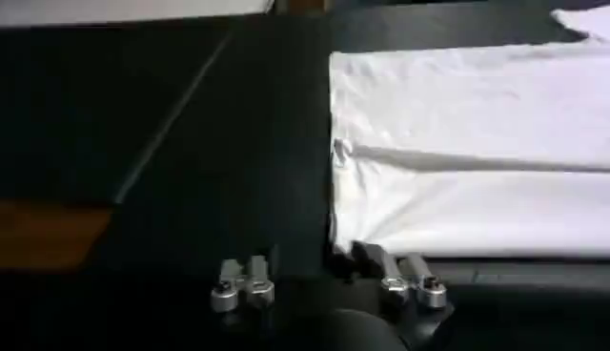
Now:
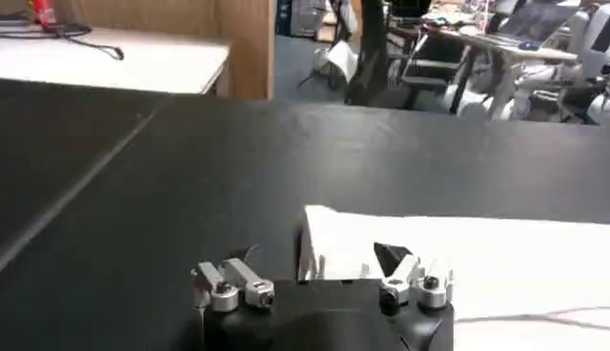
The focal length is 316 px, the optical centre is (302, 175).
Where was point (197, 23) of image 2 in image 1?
out of view
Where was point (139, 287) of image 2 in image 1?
[240, 138]
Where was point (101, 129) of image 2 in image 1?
[195, 50]
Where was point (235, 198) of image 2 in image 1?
[296, 87]
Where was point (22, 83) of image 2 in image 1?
[132, 24]
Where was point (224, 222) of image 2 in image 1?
[289, 102]
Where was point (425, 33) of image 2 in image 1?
out of view
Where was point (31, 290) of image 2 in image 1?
[184, 141]
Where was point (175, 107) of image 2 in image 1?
[244, 26]
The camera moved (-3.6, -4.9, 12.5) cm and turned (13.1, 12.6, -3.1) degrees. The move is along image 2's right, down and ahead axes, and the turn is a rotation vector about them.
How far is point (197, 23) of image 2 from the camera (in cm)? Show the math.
Match in image 1: out of view, so can't triangulate
Depth by eye ≈ 119.0 cm
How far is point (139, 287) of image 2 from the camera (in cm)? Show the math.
Match in image 1: (240, 138)
Lens distortion: small
With the camera's turn undone = (240, 138) rotated by (-13.1, -12.6, 3.1) degrees = (164, 205)
Parallax in y = 205 − 287 = -82 px
Pixels from centre = 205 − 175 = 30 px
Depth = (focal length × move down − pixels from centre × move ahead) ÷ parallax = (316 × (-4.9) − 30 × 12.5) ÷ (-82) = (-1548.4 − 375) ÷ (-82) = -1923.4 ÷ (-82) = 23.5 cm
